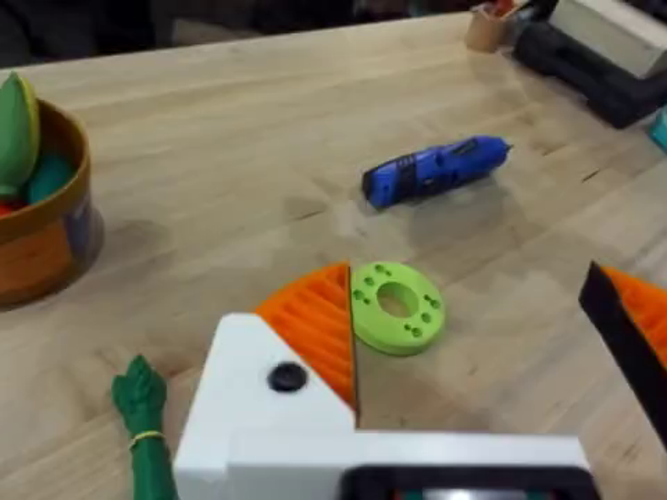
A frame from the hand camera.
From where the picture was taken, the vegetable near (141, 418) is about 320 millimeters away.
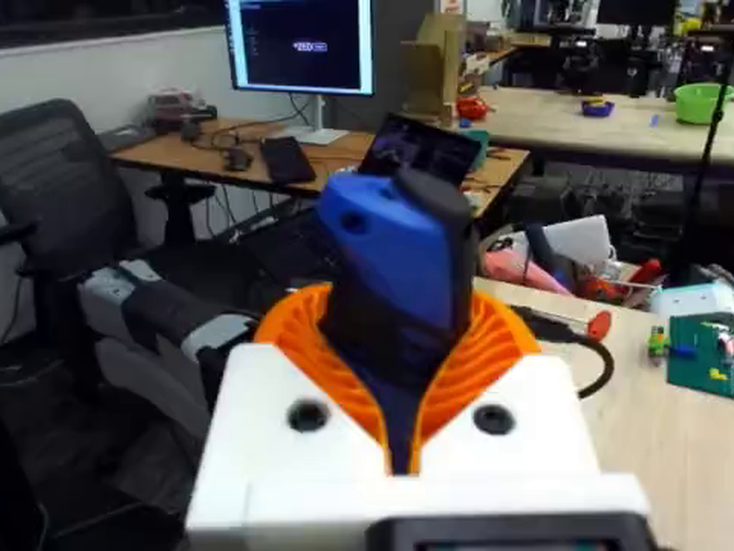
From where the picture was taken, the surface at (670, 225) is about 2510 millimeters away.
